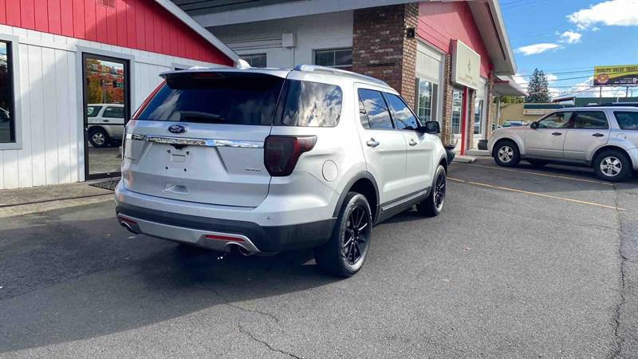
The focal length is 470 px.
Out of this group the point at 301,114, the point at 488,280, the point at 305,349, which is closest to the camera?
the point at 305,349

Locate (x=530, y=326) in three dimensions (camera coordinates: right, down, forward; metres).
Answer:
(1.55, 1.08, 3.48)

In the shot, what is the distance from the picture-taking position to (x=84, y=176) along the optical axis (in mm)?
8867

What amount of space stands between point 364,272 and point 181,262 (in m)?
1.82

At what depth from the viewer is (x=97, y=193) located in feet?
25.8

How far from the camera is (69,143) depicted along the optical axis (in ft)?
28.0

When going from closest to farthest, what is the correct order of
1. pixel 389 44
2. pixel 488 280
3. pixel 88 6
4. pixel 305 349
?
1. pixel 305 349
2. pixel 488 280
3. pixel 88 6
4. pixel 389 44

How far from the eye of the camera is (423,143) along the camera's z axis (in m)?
6.16

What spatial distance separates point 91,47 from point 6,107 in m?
1.79

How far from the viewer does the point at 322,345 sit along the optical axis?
3145mm

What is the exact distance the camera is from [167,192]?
12.5 ft

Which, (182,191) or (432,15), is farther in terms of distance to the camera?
(432,15)

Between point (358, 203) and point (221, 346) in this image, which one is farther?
point (358, 203)

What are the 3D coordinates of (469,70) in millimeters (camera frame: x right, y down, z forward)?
(5165, -3740, 16312)

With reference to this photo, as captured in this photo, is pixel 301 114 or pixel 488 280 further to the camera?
pixel 488 280

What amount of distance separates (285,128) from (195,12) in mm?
11935

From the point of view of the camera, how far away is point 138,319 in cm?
346

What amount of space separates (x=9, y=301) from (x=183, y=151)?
5.89ft

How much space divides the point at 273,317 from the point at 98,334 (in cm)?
120

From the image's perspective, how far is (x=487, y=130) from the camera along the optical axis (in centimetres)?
2308

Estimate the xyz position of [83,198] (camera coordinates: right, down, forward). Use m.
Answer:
(-3.71, 0.29, 7.47)

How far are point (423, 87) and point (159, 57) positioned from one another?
7.02 m

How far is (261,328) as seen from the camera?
11.1ft
